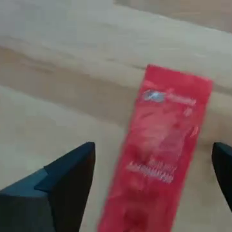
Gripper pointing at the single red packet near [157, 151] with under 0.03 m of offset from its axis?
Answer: yes
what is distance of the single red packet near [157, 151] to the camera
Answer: 0.142 m
